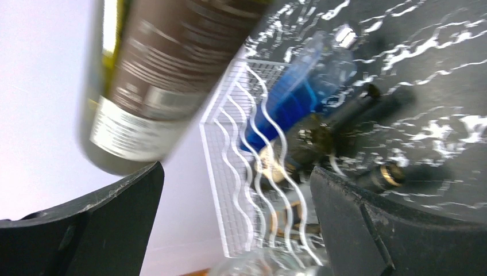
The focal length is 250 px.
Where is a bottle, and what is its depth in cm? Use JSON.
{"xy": [185, 35], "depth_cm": 10.3}
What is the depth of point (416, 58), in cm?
28.8
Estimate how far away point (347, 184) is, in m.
0.110
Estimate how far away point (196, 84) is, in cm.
12.4
